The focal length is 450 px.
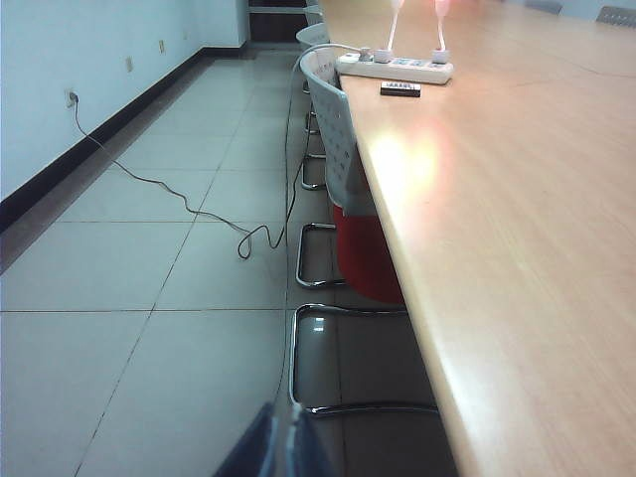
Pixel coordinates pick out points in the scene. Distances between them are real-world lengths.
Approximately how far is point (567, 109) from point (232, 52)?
5.23 meters

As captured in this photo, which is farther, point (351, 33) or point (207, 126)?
point (207, 126)

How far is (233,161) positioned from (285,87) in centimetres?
177.5

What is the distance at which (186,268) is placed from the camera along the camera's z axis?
1.69 meters

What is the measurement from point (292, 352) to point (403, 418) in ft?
1.17

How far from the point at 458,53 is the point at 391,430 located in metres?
1.04

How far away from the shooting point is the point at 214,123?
3221 millimetres

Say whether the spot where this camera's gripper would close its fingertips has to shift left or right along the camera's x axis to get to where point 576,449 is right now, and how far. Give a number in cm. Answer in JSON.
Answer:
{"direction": "right", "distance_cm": 14.0}

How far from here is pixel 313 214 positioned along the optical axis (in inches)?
81.02

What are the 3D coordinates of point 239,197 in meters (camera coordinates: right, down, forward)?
(-0.424, -0.208, 2.213)

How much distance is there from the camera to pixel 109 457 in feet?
3.42

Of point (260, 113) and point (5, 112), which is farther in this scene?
point (260, 113)

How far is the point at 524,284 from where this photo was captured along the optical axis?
36.1 cm

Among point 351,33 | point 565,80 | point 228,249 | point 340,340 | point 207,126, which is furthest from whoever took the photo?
point 207,126

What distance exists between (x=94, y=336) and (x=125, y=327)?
88mm

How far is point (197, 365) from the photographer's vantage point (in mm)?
1284

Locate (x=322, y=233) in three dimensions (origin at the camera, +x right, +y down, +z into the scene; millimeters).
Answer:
(-17, -28, 1911)

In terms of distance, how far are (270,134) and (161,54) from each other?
5.249ft

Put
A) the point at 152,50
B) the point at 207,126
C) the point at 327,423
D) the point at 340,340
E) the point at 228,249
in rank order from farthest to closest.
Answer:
the point at 152,50
the point at 207,126
the point at 228,249
the point at 340,340
the point at 327,423

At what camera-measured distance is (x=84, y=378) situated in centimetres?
124.3

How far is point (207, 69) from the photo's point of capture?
16.013 ft

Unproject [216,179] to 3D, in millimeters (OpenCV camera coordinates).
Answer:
(-584, -320, 2391)

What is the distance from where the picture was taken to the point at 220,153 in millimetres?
2728

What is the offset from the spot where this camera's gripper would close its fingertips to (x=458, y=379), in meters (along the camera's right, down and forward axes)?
(0.091, 0.048, 0.184)

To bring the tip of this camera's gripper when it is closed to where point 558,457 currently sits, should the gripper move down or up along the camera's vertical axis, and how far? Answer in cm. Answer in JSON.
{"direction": "down", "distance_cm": 7.4}

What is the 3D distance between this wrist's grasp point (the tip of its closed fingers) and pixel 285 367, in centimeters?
122.8

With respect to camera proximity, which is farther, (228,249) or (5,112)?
(5,112)
